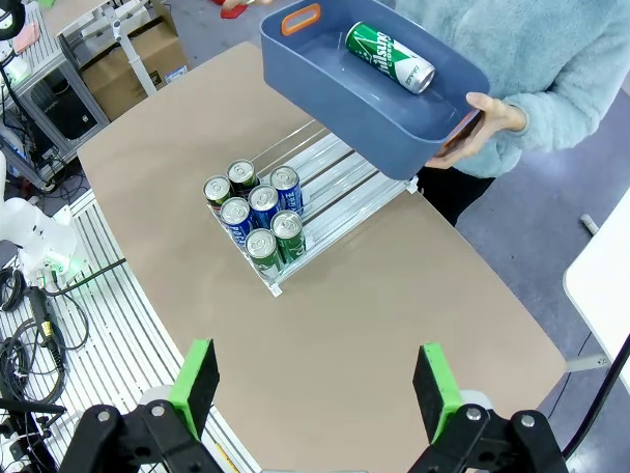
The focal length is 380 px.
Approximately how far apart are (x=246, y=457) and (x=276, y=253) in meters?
0.47

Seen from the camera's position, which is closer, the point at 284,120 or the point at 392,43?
the point at 392,43

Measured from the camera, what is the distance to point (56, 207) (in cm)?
181.1

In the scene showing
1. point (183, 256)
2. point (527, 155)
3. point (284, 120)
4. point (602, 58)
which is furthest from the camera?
point (527, 155)

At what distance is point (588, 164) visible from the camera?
1842 mm

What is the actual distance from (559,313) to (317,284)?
1.49 meters

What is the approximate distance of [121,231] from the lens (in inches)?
30.65

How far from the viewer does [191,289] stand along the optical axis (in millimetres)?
722

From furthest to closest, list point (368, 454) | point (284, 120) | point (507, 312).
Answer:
point (284, 120) > point (507, 312) > point (368, 454)

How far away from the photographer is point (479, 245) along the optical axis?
5.568ft

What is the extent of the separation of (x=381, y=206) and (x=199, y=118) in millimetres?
508

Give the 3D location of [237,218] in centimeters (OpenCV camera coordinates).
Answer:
(-12.9, -3.1, 61.8)

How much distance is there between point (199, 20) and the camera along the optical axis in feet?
7.73

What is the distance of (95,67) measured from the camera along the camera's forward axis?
5.689 feet

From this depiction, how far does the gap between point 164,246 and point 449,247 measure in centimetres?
60.1

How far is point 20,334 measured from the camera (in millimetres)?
808

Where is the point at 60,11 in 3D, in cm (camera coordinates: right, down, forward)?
(-118.7, -106.6, 122.7)

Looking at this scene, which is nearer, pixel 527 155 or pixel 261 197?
pixel 261 197

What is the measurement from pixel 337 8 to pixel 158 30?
182.4 centimetres

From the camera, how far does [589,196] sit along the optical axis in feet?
5.78

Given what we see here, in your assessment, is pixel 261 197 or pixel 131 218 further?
pixel 131 218

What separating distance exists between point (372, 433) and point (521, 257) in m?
1.43

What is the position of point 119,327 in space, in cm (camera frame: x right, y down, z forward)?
(-48.7, 22.4, 82.5)
